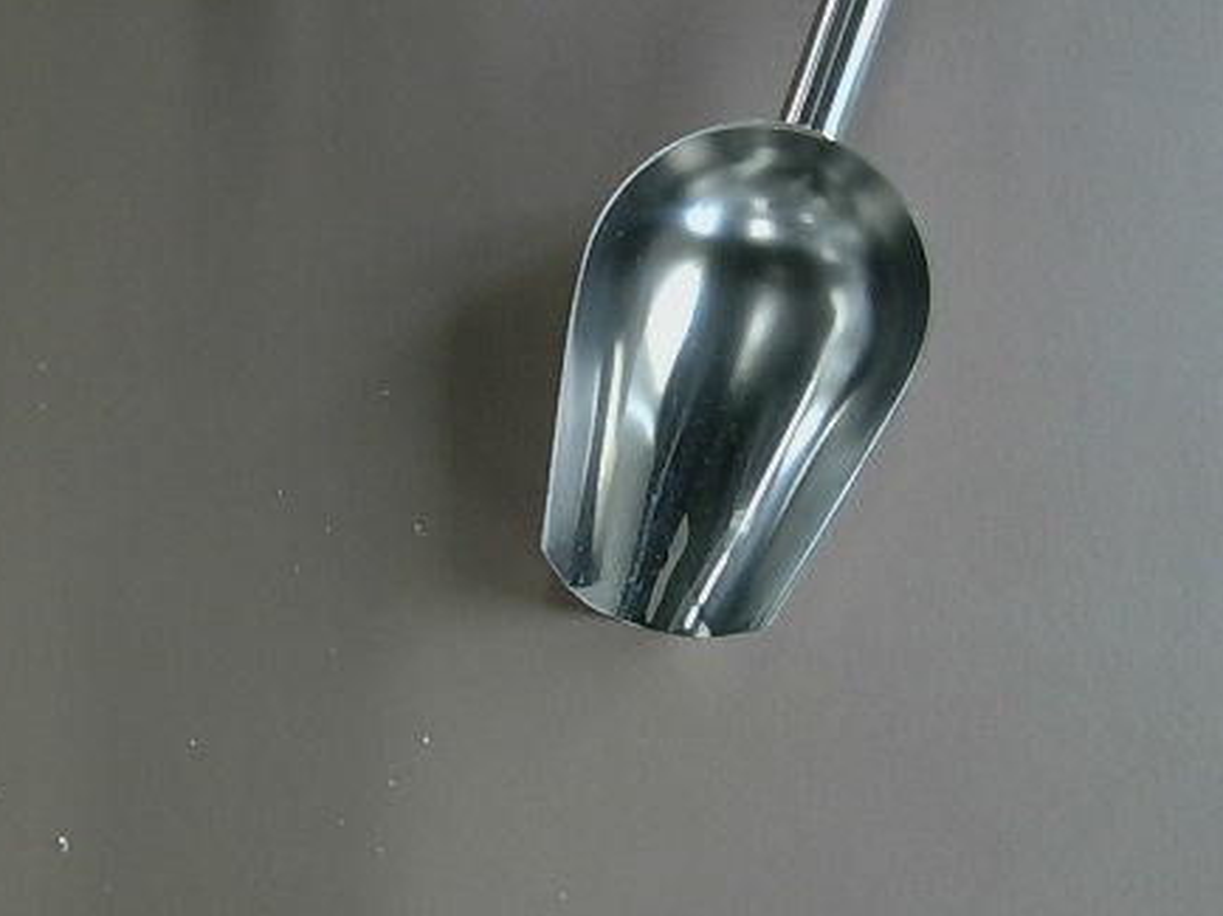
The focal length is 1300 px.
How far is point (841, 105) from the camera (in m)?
0.353
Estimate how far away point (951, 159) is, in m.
0.396
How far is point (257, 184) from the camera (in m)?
0.400
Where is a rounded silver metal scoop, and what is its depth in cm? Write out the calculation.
Location: (750, 308)
Edge pixels: (618, 192), (921, 242)
Apparent size = √((921 − 618)² + (242 − 192)²) = 307 px
Physical size ≈ 8.3 cm
Depth = focal length × physical size ÷ apparent size = 1300 × 8.3 ÷ 307 = 35.1 cm
